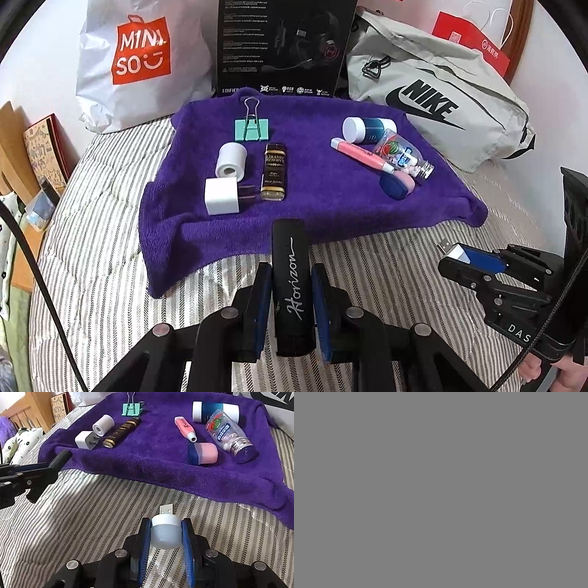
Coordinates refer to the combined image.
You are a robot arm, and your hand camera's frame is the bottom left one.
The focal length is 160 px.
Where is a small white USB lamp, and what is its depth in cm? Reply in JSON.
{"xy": [165, 530], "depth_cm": 10.9}
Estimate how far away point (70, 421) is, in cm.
35.9
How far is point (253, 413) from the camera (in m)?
0.22
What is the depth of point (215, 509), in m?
0.16
